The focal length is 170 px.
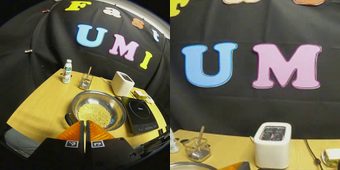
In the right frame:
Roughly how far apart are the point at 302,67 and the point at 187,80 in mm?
670

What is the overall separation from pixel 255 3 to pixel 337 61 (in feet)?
1.907

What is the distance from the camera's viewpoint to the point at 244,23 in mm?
847

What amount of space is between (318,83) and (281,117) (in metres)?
0.285

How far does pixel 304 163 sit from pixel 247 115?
1.436ft

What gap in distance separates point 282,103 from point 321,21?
548 mm

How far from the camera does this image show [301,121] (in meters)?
0.862

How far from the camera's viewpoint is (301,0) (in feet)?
2.550

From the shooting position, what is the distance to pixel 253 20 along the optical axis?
83.6 cm

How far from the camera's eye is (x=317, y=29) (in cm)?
78.2

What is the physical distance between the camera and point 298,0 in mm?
780

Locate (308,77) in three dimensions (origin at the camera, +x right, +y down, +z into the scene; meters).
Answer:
(0.272, -0.048, 0.824)

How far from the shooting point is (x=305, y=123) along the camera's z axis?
859 millimetres

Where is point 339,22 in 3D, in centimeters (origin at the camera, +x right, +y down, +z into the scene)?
(42.6, -40.7, 75.4)

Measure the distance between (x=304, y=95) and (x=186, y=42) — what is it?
2.575ft

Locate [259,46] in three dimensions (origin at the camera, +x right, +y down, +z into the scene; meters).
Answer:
(0.015, -0.226, 0.843)

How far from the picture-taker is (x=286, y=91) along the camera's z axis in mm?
854

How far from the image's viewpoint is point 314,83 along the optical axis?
82.3 centimetres
